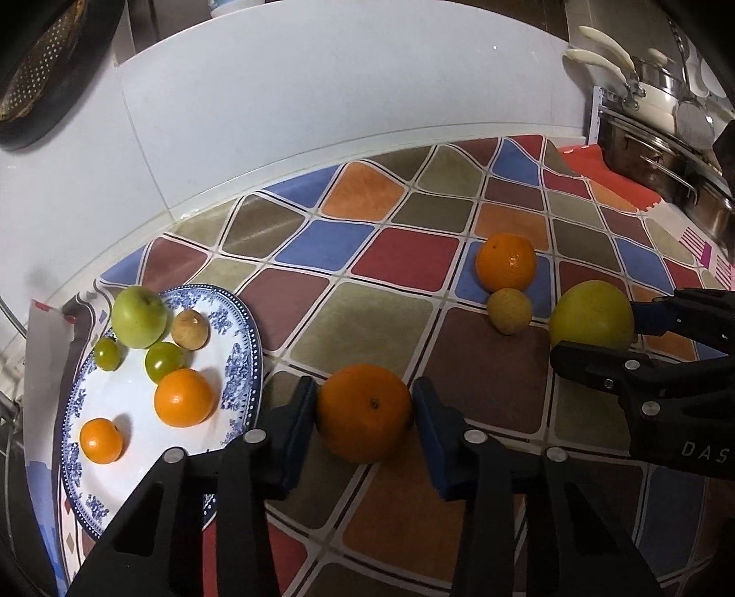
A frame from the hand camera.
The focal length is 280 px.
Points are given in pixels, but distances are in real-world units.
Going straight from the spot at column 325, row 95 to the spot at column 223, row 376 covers 0.274 metres.
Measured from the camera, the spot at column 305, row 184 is 0.255 metres away.
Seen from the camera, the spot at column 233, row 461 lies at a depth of 0.064 metres.
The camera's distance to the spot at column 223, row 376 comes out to 0.148 metres.
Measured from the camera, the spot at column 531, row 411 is 0.116 metres away.
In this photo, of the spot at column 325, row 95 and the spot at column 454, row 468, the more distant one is the spot at column 325, row 95.
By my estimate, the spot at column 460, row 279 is 0.185 metres from the camera.
